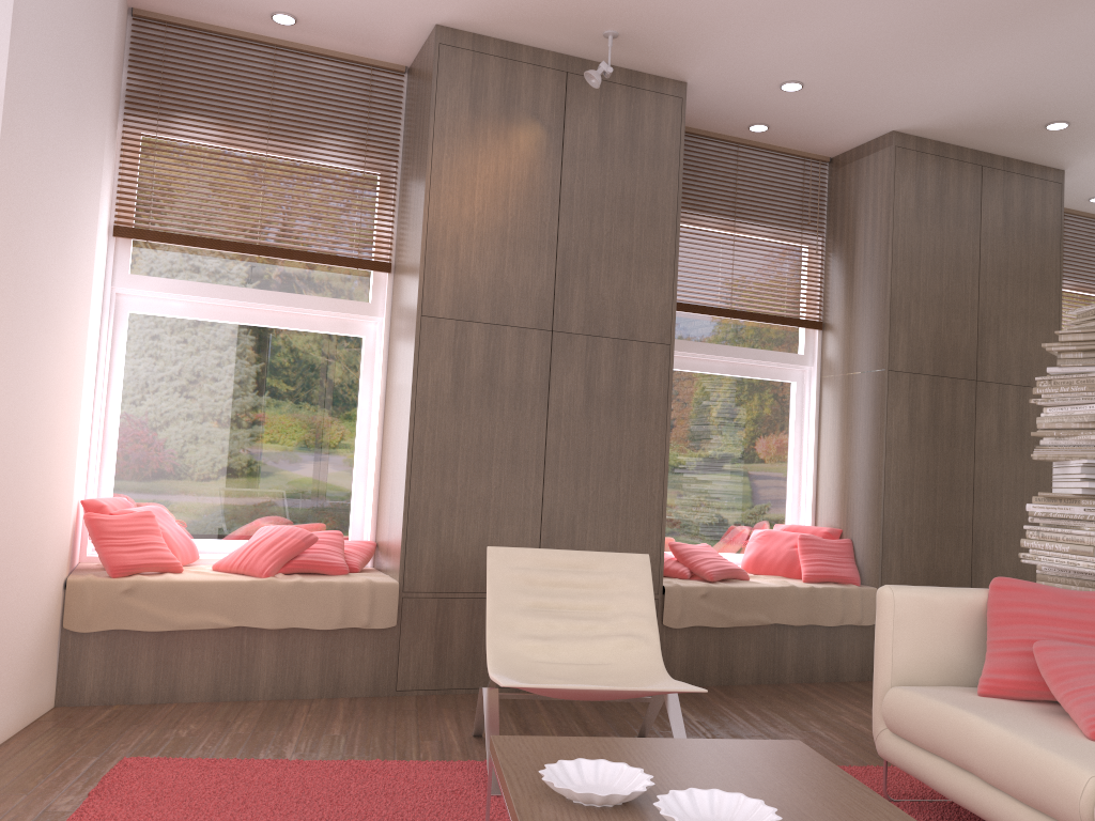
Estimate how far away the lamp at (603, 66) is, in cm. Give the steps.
Opposite edges: (618, 33), (591, 87)
Real size ≈ 29.2 cm
Apparent size = √((618 − 591)² + (87 − 33)²) = 60 px
Focal length ≈ 950 px
Depth = focal length × real size ÷ apparent size = 950 × 29.2 ÷ 60 = 462.3 cm
